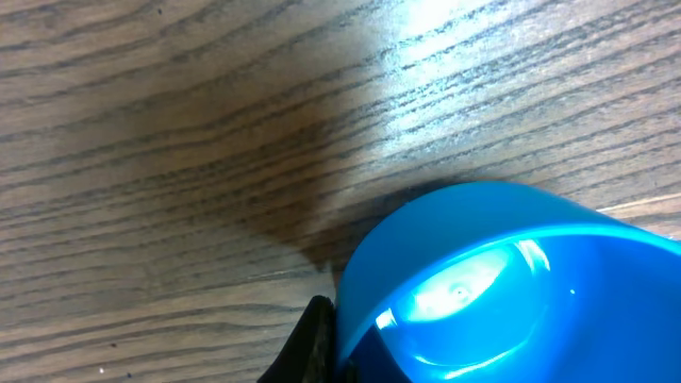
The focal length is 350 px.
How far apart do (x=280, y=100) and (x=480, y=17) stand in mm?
57

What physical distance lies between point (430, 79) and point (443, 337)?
3.23 inches

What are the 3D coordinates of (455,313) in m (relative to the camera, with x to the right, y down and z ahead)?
(0.037, 0.040, 0.113)

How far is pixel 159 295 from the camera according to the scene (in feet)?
0.365

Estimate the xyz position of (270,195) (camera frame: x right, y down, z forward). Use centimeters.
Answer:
(-2.1, 0.1, 10.2)

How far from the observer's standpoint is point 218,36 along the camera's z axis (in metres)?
0.089

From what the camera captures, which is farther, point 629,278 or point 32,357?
point 32,357

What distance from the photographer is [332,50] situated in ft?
0.297

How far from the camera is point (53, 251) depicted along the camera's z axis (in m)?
0.106

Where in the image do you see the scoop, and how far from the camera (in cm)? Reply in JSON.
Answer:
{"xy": [511, 287], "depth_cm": 11.0}

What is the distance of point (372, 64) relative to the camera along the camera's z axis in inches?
3.62

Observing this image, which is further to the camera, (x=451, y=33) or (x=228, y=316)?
(x=228, y=316)

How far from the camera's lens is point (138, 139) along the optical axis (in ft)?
0.316

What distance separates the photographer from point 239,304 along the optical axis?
0.113 metres

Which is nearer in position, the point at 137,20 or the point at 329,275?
the point at 137,20

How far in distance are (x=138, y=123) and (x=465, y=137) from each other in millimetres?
91

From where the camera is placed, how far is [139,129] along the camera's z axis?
0.313 feet

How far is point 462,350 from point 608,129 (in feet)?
0.268
